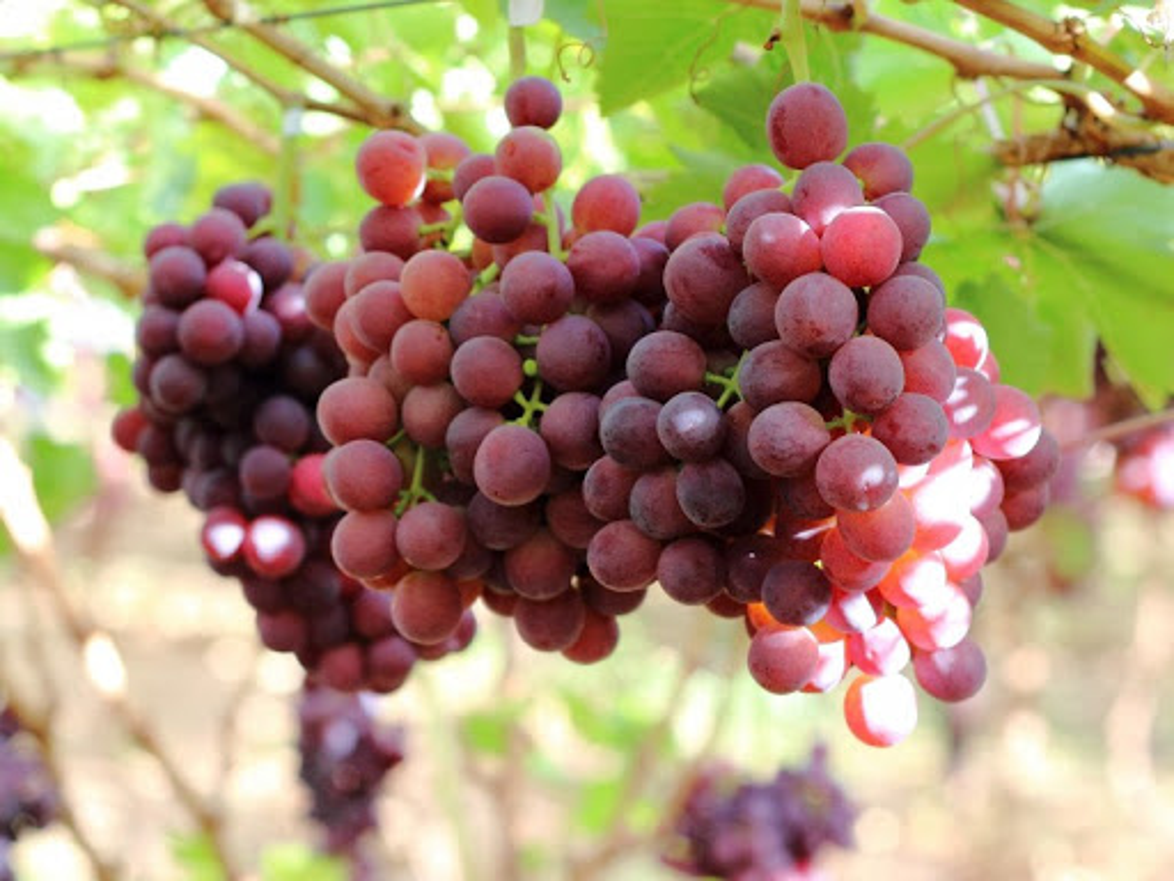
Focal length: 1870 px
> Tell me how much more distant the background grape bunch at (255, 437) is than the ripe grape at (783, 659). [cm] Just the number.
14.2
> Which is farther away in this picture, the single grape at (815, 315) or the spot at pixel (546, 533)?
spot at pixel (546, 533)
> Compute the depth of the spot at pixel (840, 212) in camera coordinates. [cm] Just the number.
45.8
